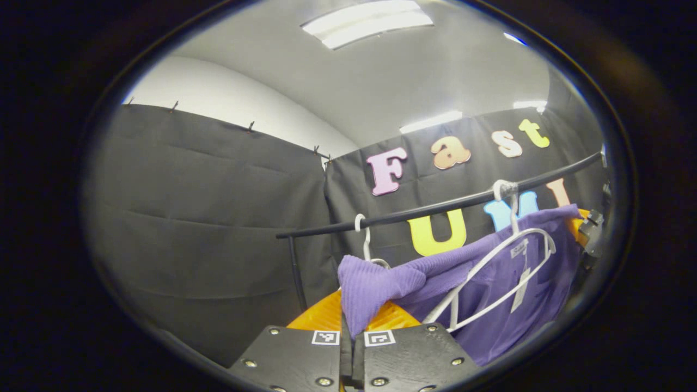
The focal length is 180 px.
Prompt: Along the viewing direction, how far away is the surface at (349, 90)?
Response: Around 197.0 cm

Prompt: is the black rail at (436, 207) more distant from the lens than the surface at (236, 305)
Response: No

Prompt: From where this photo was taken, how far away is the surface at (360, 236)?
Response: Around 97.6 cm

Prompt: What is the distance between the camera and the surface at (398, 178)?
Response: Around 103.7 cm

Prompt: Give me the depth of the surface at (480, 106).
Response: Around 161.9 cm

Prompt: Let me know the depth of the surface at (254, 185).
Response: Around 89.2 cm

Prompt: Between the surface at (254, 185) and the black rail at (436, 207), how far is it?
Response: Around 94.1 cm

